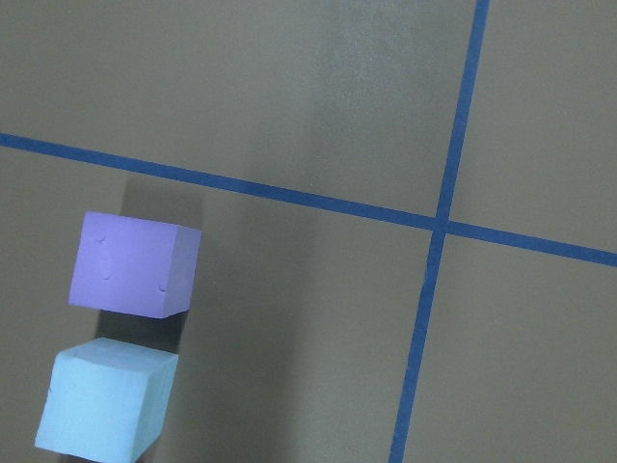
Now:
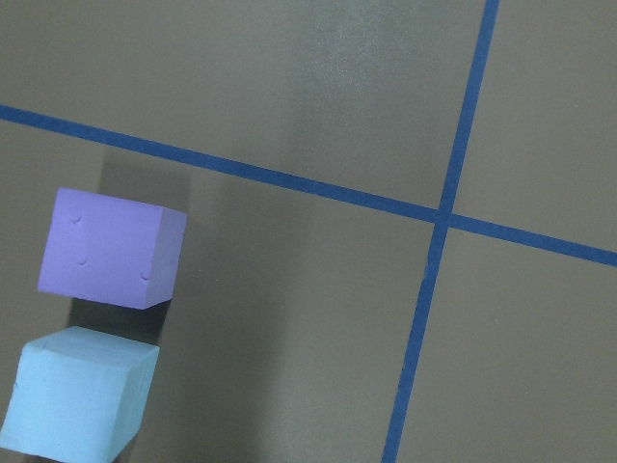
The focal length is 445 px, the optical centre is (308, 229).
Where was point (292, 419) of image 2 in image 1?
[304, 419]
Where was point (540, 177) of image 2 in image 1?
[533, 183]
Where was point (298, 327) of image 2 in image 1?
[307, 333]
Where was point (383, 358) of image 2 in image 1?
[388, 360]
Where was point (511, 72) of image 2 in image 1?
[500, 85]
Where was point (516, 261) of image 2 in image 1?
[513, 265]
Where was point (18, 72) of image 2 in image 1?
[47, 108]
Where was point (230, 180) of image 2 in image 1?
[240, 198]
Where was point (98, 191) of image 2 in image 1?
[121, 213]
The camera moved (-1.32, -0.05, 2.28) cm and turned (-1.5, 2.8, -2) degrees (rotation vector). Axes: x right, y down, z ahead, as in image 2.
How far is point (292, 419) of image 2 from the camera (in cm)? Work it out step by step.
Match in image 1: (304, 419)
Lens distortion: small
With the camera's turn undone = (304, 419) rotated by (1.5, -2.8, 2) degrees = (276, 405)
Parallax in x = 276 - 292 = -16 px
Pixels from centre = 276 - 308 = -32 px
Depth = (focal length * move right - pixels from centre * move ahead) / parallax = (445 * (-1.32) - (-32) * 2.28) / (-16) = (-587.4 - (-72.96)) / (-16) = -514.44 / (-16) = 32.2 cm
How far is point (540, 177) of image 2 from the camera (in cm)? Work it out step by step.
Match in image 1: (533, 183)
Lens distortion: small
With the camera's turn undone = (533, 183) rotated by (1.5, -2.8, 2) degrees = (509, 180)
Parallax in x = 509 - 540 = -31 px
Pixels from centre = 509 - 308 = 201 px
Depth = (focal length * move right - pixels from centre * move ahead) / parallax = (445 * (-1.32) - 201 * 2.28) / (-31) = (-587.4 - 458.28) / (-31) = -1045.68 / (-31) = 33.7 cm
